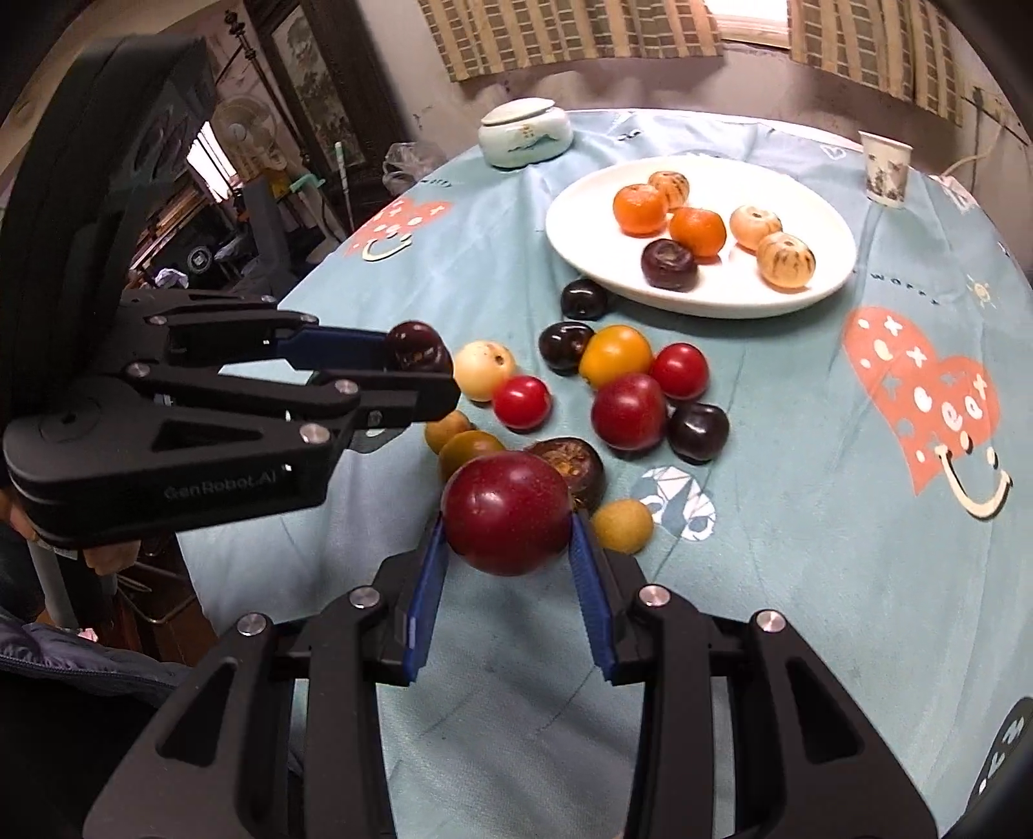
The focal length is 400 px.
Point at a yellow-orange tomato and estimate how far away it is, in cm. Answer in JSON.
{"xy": [618, 350], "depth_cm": 20.3}
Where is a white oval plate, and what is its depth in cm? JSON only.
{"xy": [582, 231], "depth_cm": 30.6}
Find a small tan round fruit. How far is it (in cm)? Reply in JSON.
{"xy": [622, 525], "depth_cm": 16.2}
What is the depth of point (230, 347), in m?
0.117
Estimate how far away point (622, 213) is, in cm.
27.9
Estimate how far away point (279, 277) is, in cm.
168.8
